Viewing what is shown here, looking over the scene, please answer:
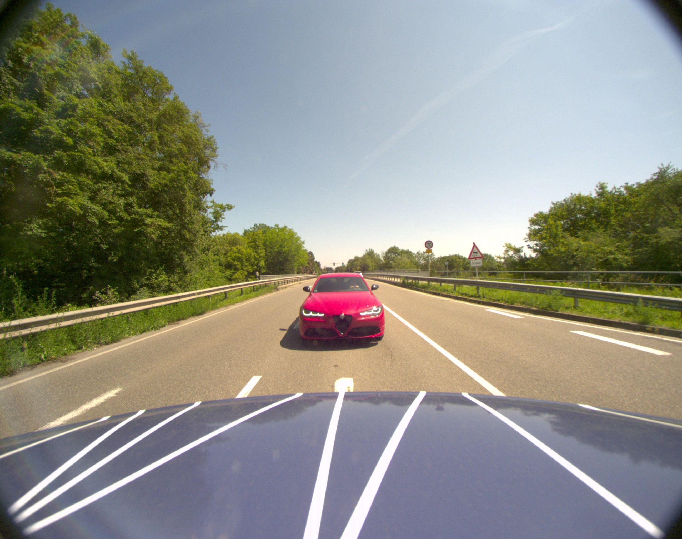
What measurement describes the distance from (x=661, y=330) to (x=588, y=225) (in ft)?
92.7

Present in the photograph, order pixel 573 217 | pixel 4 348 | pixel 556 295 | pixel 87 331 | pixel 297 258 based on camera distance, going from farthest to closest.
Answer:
1. pixel 297 258
2. pixel 573 217
3. pixel 556 295
4. pixel 87 331
5. pixel 4 348

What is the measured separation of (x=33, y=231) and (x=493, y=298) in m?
17.4

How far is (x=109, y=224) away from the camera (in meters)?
8.87

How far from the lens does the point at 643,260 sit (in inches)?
654

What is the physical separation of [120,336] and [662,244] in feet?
83.6

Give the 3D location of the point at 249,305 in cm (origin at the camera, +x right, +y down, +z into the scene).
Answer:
(-474, 168, 1224)

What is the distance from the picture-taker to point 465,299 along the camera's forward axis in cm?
1110

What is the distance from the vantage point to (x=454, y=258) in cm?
7769

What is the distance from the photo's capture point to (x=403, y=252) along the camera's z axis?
7149 centimetres

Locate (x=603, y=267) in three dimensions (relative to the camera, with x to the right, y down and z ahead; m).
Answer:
(18.72, -0.32, 17.20)

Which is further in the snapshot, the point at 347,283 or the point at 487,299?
the point at 487,299

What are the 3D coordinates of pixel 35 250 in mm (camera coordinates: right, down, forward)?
(-8933, -625, 6974)

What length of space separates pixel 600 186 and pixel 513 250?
30.7 feet

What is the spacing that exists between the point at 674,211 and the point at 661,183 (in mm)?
6889

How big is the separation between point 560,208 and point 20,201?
124ft

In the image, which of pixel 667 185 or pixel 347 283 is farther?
pixel 667 185

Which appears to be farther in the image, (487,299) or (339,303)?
(487,299)

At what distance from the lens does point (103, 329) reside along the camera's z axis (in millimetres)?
5574

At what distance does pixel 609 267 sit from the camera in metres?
17.0

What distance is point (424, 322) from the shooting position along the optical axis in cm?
726

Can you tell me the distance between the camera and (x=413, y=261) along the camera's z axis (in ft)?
229

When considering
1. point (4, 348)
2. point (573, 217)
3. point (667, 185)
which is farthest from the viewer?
point (573, 217)
